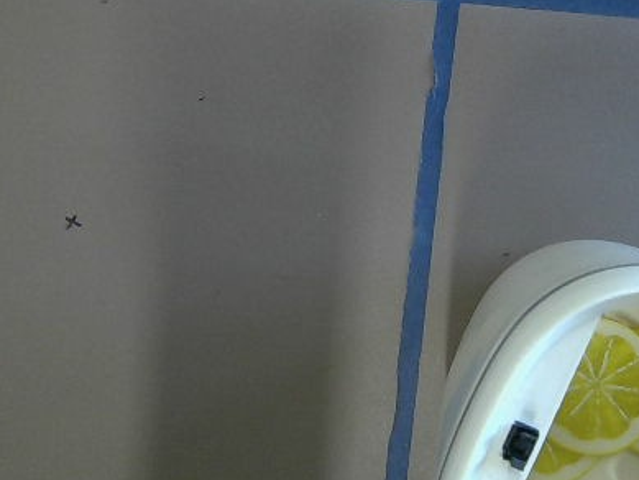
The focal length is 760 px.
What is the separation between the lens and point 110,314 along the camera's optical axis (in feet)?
1.244

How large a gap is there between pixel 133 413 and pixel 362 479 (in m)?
0.114

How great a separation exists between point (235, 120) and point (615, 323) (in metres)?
0.196

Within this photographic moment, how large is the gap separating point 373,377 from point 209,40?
0.176 meters

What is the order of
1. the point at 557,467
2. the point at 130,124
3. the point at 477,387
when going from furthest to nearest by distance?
the point at 130,124
the point at 557,467
the point at 477,387

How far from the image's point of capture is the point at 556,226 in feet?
1.121

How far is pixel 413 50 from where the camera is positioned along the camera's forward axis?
1.121 feet

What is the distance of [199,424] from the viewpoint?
0.379m

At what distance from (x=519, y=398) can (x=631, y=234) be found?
0.153 metres

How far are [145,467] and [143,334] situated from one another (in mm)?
65

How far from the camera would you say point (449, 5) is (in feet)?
1.104

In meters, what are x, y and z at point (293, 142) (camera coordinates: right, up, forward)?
(-0.012, 0.046, 0.355)

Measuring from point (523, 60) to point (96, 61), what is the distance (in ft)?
0.658

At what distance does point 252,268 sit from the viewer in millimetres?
366

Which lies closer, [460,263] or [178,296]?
[460,263]

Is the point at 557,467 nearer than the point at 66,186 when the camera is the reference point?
Yes

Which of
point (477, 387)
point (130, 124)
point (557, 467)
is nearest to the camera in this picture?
point (477, 387)

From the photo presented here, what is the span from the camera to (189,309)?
0.373 m

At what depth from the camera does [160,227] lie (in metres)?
0.370

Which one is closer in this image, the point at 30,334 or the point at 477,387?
the point at 477,387

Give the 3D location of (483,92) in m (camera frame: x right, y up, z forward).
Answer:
(0.075, 0.067, 0.339)

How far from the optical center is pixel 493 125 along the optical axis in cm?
34.0

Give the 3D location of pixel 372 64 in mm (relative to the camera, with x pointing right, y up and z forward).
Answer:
(24, 81, 345)
